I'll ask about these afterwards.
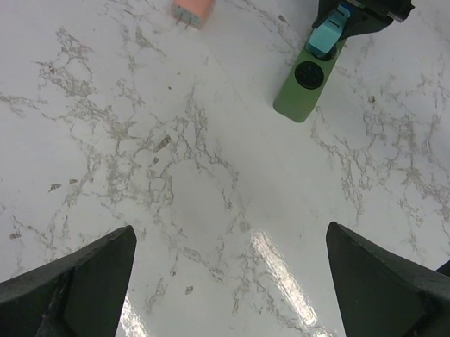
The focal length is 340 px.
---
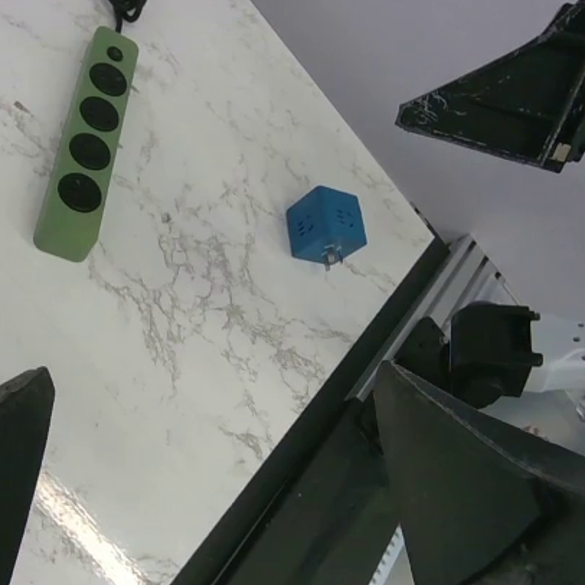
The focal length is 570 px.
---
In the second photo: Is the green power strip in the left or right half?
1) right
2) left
2)
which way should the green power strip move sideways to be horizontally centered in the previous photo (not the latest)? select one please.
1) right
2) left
2)
